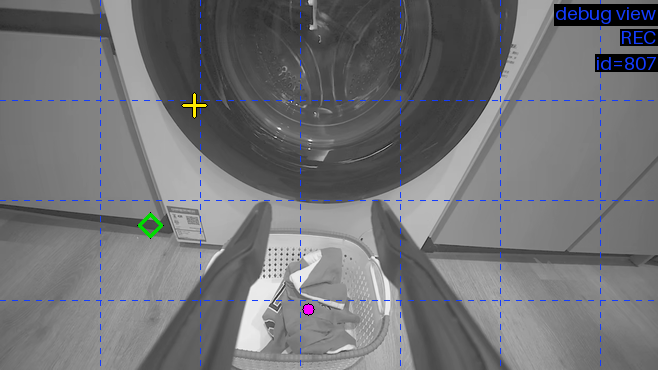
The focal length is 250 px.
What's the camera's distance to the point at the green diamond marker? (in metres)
0.635
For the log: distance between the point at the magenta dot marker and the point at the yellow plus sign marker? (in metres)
0.376
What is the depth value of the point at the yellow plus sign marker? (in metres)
0.383
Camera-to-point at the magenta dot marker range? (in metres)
0.422
